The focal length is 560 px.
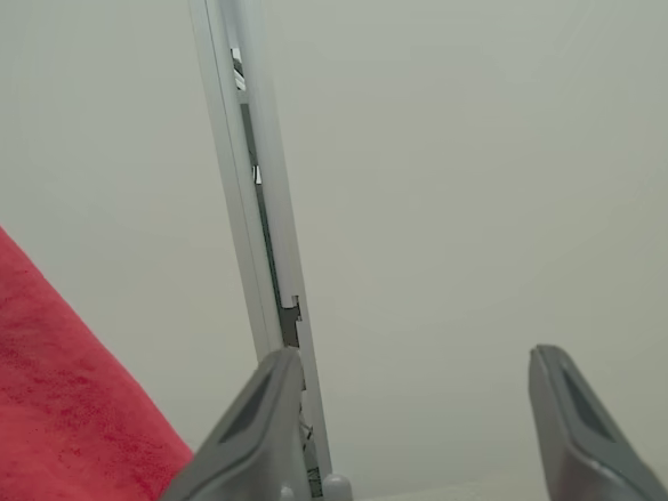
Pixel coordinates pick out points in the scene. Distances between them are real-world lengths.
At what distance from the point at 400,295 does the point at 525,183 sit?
0.681 ft

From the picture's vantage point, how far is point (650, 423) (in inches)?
27.99

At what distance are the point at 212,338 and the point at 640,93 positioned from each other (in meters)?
0.60

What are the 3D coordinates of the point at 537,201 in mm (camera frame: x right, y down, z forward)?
(251, -61, 675)

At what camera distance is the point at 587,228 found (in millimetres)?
676

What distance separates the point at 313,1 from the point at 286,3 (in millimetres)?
31

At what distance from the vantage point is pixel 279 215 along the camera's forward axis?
69.7cm

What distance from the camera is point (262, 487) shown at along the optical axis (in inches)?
3.33

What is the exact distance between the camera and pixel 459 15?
649 mm

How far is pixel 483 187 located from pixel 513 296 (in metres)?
0.14

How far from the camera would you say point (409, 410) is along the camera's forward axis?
0.72 metres

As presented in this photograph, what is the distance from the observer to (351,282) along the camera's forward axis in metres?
0.70

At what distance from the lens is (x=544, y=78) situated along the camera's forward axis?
65.4 cm

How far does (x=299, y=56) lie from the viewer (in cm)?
66.6

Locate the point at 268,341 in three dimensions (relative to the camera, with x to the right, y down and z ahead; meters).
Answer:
(-0.078, 0.113, 0.709)

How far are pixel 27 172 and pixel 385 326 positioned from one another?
0.45 meters

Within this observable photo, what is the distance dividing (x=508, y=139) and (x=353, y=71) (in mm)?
201

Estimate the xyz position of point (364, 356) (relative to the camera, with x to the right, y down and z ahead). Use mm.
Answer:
(40, 135, 716)
